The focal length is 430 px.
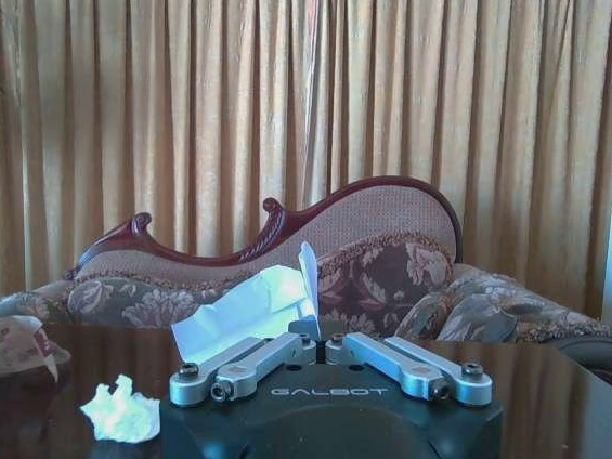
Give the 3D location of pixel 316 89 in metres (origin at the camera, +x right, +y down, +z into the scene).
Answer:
(0.058, -0.754, 2.281)

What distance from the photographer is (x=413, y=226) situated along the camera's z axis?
5.656ft

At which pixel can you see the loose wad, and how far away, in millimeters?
[121, 411], 361 millimeters

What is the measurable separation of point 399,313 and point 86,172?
188.3 cm

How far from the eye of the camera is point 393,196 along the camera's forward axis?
177.8 centimetres

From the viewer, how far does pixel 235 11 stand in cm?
225.3

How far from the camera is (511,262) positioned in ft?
7.753

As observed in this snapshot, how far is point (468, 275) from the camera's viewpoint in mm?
1564

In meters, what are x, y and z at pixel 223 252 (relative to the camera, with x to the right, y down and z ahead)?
(-0.462, 0.130, 2.373)

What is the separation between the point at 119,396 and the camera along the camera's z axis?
0.368m

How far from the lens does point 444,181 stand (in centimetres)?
236.6

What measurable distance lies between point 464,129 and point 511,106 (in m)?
0.294

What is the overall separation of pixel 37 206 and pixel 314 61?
5.725 ft

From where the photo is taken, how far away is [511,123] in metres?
2.349

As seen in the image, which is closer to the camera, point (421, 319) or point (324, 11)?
point (421, 319)

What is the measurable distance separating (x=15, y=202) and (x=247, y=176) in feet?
4.386
